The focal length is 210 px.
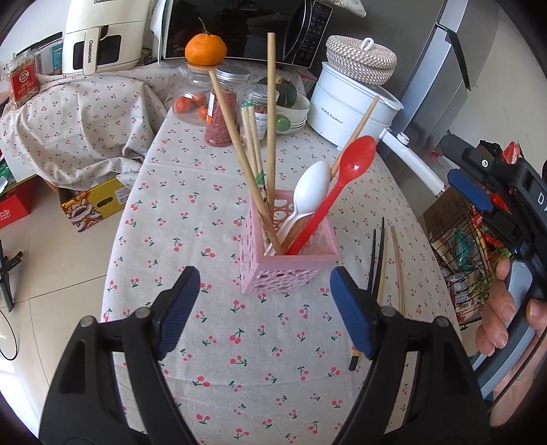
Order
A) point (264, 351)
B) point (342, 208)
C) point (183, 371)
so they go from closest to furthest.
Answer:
point (183, 371), point (264, 351), point (342, 208)

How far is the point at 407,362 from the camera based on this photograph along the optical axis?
0.648 ft

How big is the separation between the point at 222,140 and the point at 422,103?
1.964 feet

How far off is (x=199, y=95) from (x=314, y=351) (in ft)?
1.536

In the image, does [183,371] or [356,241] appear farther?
[356,241]

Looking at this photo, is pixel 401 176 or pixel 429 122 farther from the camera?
pixel 401 176

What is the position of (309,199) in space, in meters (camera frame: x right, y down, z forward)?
(0.040, -0.014, 0.185)

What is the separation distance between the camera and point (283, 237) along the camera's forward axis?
204 mm

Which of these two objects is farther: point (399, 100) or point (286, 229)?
point (399, 100)

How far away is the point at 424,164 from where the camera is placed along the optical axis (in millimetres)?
384

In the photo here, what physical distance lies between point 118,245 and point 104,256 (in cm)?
38.3

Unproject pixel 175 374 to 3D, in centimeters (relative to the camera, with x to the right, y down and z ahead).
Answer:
(-8.9, 16.0, 15.1)

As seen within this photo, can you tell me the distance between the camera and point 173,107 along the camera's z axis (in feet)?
1.324

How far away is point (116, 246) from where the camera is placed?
216mm

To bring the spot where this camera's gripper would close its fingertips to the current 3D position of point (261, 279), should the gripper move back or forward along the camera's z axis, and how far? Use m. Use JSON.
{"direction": "forward", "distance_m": 0.063}

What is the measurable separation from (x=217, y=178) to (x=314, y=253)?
0.642 ft

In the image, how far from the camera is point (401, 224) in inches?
15.15

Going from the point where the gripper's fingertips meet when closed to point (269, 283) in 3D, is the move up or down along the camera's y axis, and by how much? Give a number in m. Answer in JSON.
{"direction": "down", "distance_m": 0.036}

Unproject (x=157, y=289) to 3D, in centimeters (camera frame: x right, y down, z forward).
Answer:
(-11.9, 8.3, 20.3)

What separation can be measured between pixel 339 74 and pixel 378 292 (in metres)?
0.426

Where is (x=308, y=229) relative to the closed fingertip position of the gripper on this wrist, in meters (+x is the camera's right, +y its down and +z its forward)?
(0.043, -0.021, 0.069)

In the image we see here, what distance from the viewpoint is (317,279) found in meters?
0.264

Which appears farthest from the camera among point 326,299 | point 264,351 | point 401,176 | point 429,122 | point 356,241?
point 401,176

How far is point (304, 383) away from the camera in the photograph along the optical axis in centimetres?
17.5

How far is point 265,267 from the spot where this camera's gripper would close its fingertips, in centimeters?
4.1

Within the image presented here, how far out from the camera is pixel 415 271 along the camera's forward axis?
0.313m

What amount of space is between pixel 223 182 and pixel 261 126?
124 mm
